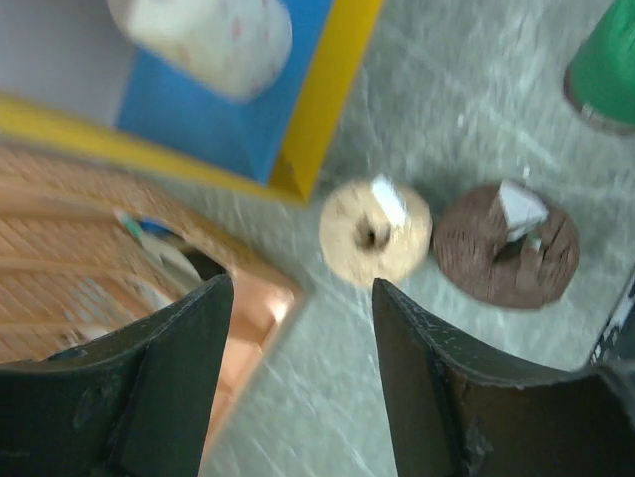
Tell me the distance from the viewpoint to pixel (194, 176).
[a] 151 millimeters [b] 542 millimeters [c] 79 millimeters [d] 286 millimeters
[d]

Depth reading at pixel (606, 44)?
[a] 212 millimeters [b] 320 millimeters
[b]

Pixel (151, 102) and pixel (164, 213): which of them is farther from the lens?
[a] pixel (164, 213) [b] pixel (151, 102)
[a]

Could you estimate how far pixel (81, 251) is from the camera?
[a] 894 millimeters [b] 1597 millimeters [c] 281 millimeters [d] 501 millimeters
[d]

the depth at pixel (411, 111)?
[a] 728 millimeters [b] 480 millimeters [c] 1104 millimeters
[b]

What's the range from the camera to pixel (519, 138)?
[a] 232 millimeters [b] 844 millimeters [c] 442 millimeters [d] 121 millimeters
[c]

